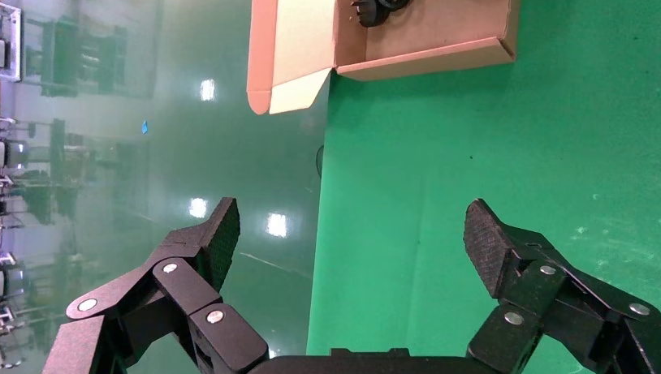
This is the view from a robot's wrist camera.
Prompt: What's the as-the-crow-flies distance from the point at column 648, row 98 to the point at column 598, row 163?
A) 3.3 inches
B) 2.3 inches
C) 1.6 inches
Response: B

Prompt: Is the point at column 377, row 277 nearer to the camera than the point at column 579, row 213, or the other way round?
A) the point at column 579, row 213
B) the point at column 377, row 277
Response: A

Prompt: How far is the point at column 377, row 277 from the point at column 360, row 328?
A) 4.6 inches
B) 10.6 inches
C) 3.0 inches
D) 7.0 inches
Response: C

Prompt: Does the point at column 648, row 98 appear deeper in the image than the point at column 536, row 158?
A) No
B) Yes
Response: A

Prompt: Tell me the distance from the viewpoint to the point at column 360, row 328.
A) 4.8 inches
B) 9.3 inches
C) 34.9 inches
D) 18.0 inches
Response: D

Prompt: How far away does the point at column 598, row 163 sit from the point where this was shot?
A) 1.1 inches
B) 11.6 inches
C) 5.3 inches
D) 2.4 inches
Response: B

